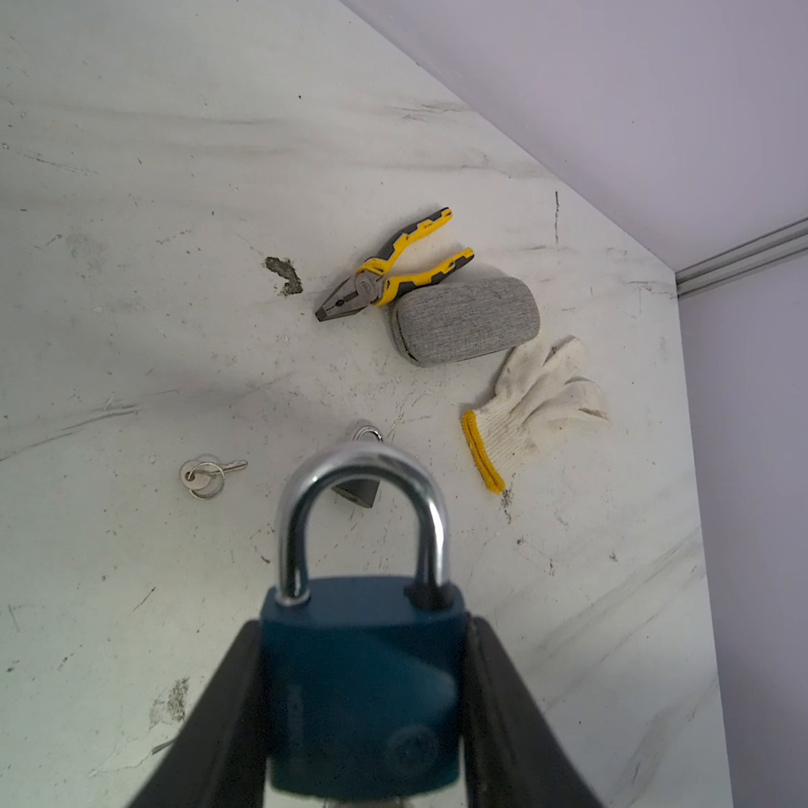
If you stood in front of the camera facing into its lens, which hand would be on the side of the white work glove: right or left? Left
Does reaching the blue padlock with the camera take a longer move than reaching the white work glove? No
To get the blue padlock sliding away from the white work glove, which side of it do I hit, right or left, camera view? Right
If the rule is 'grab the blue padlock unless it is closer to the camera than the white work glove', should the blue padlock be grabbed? No
